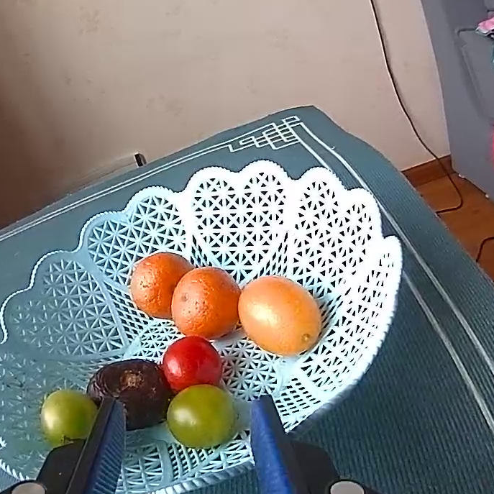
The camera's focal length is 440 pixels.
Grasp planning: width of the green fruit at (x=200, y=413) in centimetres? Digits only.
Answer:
2.9
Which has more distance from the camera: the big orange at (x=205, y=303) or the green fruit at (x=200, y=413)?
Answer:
big orange
